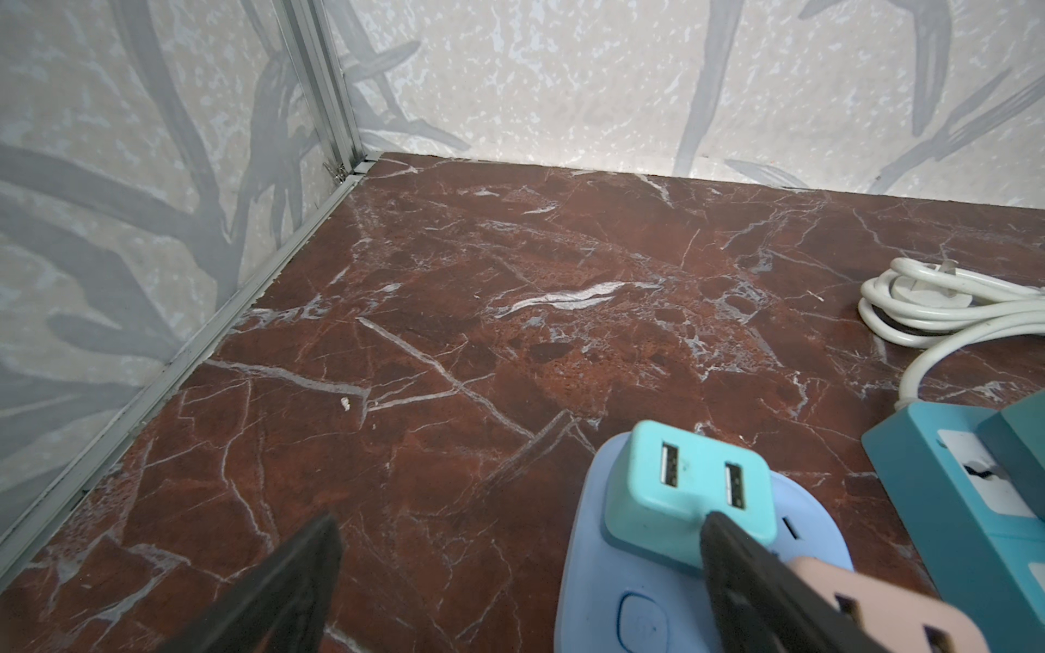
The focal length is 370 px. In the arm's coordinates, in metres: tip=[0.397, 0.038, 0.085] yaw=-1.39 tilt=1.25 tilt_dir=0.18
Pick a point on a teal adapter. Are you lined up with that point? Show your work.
Teal adapter: at (687, 486)
Spot straight below the gripper: (517, 603)
Error right in the image: about 0.049 m
Error up in the image: about 0.012 m
Image right, in the arm's axes = (cos(yaw), sin(yaw)) = (cos(-1.39), sin(-1.39)) = (0.180, -0.984)
Image up, in the arm's axes = (-sin(yaw), cos(yaw)) = (0.984, 0.180)
Move = error right * image right + error up * image up = 0.049 * (0.180, -0.984) + 0.012 * (0.984, 0.180) = (0.021, -0.046) m
New position = tip + move = (0.397, 0.038) + (0.021, -0.046) = (0.418, -0.008) m
Distance to move = sqrt(0.021^2 + (-0.046)^2) = 0.051 m
Lined up (within 0.02 m)? 0.051 >= 0.02, so no
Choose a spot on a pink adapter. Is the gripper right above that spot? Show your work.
Pink adapter: at (882, 604)
Spot straight below the gripper: (517, 603)
Error right in the image: about 0.086 m
Error up in the image: about -0.014 m
Image right, in the arm's axes = (cos(yaw), sin(yaw)) = (cos(-1.39), sin(-1.39)) = (0.180, -0.984)
Image up, in the arm's axes = (-sin(yaw), cos(yaw)) = (0.984, 0.180)
Move = error right * image right + error up * image up = 0.086 * (0.180, -0.984) + (-0.014) * (0.984, 0.180) = (0.002, -0.087) m
New position = tip + move = (0.397, 0.038) + (0.002, -0.087) = (0.399, -0.049) m
Distance to move = sqrt(0.002^2 + (-0.087)^2) = 0.087 m
Lined up (within 0.02 m)? 0.087 >= 0.02, so no
